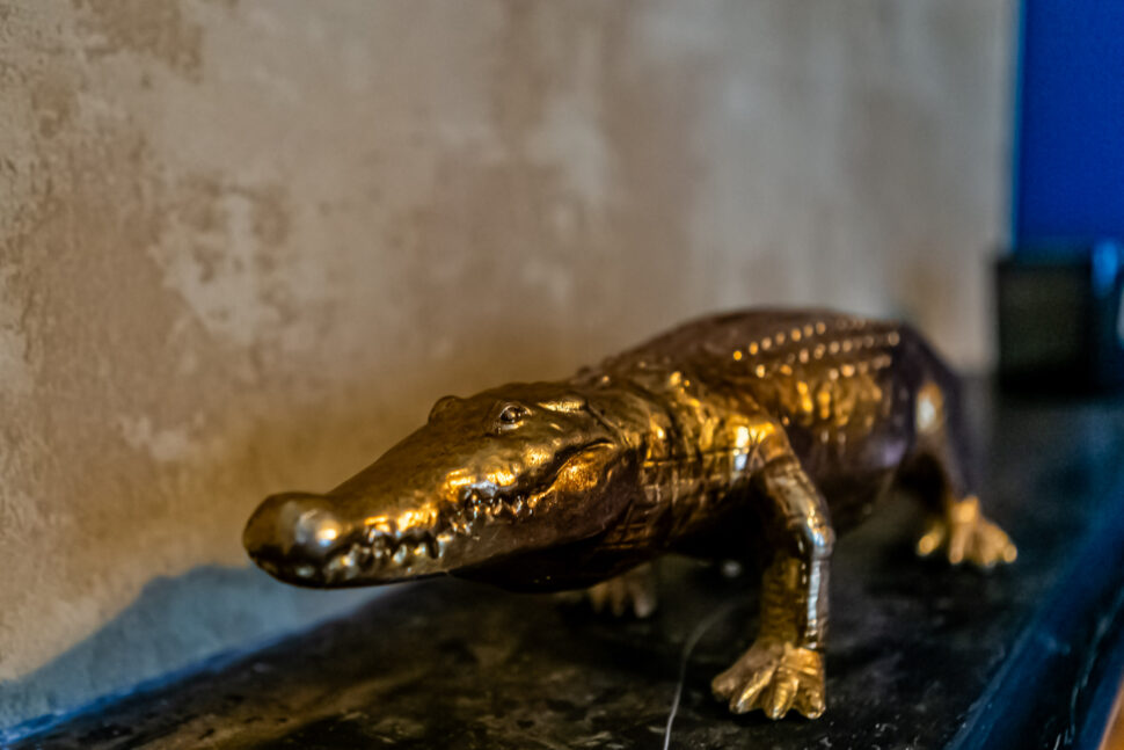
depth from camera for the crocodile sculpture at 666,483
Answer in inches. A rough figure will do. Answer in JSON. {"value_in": 17}
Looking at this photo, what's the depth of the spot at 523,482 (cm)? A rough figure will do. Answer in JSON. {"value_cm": 38}
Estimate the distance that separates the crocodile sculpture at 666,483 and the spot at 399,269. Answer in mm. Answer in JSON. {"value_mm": 178}
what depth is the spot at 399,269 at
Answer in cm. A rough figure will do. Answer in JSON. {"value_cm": 55}
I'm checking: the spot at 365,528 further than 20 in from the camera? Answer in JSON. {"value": false}
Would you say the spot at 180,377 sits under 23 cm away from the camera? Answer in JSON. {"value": false}
